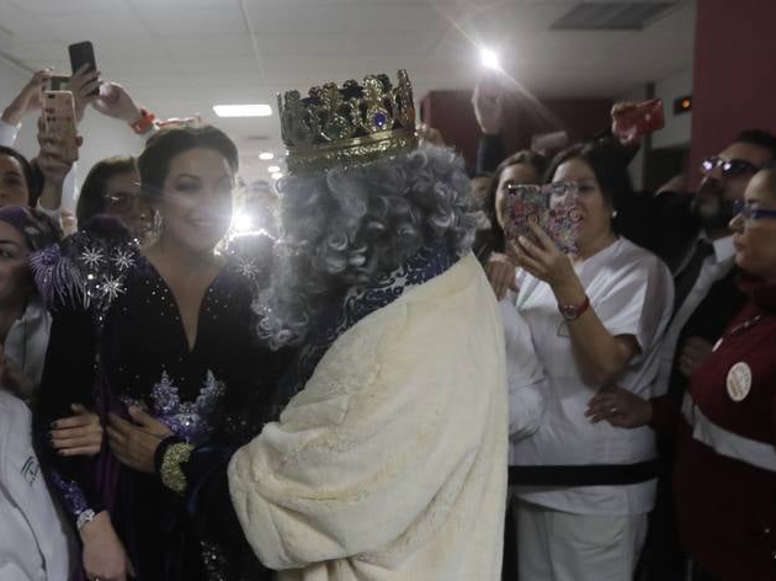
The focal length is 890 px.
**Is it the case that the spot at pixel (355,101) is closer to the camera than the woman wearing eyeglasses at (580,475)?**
yes

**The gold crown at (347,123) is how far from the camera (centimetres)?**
148.8 cm

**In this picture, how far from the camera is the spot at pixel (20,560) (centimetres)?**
163.0 cm

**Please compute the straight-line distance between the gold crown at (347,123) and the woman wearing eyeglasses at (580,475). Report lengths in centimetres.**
104.4 cm

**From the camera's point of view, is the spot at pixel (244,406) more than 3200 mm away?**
no

